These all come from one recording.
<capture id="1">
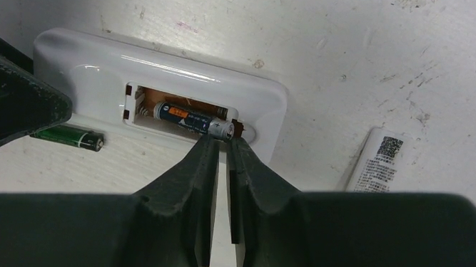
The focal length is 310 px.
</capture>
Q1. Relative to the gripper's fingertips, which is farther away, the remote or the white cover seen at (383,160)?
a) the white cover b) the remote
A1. a

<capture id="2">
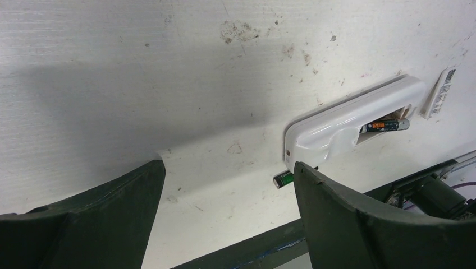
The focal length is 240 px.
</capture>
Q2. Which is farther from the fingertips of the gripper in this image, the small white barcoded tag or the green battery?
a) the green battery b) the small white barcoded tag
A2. b

